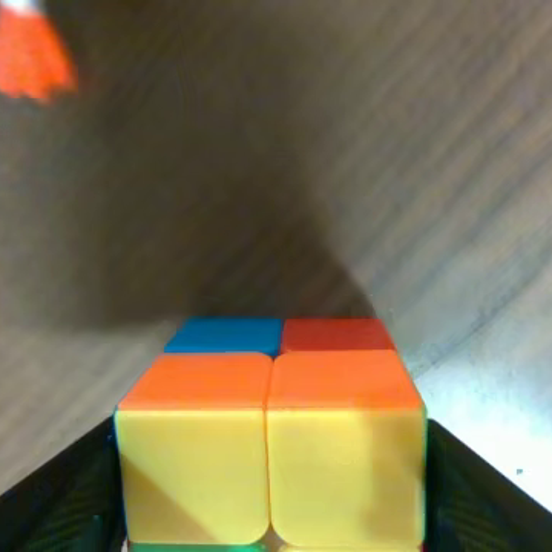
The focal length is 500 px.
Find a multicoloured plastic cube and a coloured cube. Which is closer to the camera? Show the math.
Multicoloured plastic cube: at (269, 419), depth ≈ 7.6 cm
Coloured cube: at (207, 335), depth ≈ 11.2 cm
Comparison: 7.6 < 11.2
Answer: multicoloured plastic cube
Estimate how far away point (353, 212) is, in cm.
12.1
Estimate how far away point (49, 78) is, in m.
0.112
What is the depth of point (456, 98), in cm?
11.5
